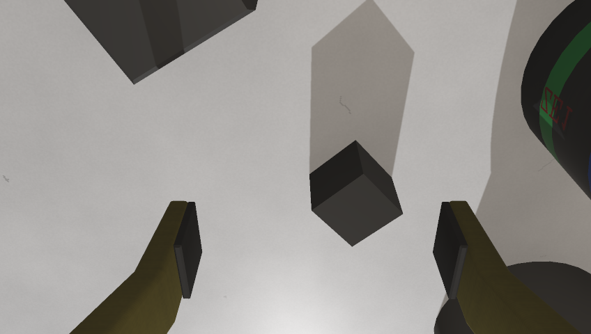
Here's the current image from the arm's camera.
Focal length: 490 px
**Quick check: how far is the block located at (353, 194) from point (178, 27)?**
Close to 7.7 centimeters.

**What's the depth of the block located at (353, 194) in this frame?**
Roughly 16.1 centimeters from the viewpoint.

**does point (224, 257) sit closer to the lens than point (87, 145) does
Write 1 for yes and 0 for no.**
0

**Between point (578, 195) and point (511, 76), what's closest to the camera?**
Point (511, 76), I think.

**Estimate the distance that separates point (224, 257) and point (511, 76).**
approx 13.1 centimeters

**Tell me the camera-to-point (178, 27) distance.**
Approximately 12.0 centimeters.

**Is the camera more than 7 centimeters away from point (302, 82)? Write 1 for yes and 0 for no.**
1

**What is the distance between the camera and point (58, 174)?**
18.2 centimeters.

